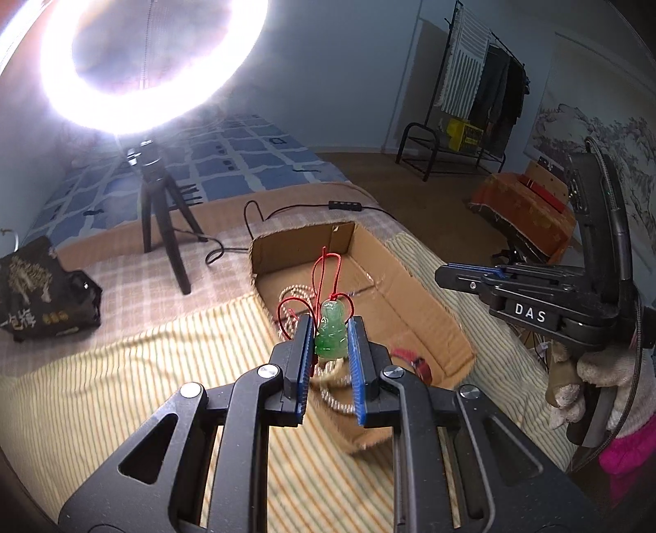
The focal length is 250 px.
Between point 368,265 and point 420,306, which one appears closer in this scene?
point 420,306

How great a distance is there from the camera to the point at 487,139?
189.8 centimetres

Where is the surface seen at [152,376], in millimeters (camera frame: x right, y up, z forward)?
(-191, -128, 205)

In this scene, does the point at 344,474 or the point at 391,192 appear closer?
the point at 344,474

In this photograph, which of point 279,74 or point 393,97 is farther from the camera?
point 393,97

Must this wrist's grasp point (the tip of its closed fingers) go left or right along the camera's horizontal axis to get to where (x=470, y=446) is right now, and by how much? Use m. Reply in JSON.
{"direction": "right", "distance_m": 0.035}

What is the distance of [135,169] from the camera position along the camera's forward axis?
0.220 meters

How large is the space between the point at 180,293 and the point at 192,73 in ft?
0.904

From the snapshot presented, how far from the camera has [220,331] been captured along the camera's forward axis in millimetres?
269

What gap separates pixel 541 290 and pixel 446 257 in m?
1.023

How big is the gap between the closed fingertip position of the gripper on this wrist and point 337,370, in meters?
0.127

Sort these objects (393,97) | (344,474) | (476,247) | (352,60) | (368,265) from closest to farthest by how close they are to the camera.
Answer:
(344,474), (368,265), (476,247), (352,60), (393,97)

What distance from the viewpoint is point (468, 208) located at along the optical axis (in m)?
1.515

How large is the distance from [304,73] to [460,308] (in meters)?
1.633

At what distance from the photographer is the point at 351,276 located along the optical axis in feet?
1.201

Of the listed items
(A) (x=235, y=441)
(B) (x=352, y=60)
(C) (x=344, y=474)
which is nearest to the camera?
(A) (x=235, y=441)

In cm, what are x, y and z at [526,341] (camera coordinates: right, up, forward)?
(70.6, -29.4, 66.2)

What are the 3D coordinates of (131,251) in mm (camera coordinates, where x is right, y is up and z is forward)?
(-331, 12, 332)

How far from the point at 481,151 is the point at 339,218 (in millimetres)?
2199

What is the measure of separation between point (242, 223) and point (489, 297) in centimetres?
40.4

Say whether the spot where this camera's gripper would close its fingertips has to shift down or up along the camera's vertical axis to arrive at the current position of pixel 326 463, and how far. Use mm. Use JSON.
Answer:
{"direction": "down", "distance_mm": 159}

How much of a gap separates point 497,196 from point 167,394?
1.749 m

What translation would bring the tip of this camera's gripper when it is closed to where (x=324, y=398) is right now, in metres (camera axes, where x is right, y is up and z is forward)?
(-0.004, -0.103, 0.092)

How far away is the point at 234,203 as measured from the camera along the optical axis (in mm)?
479

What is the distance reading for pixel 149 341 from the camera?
0.232 m

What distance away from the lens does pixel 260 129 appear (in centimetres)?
101.7

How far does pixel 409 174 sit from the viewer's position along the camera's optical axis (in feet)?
5.742
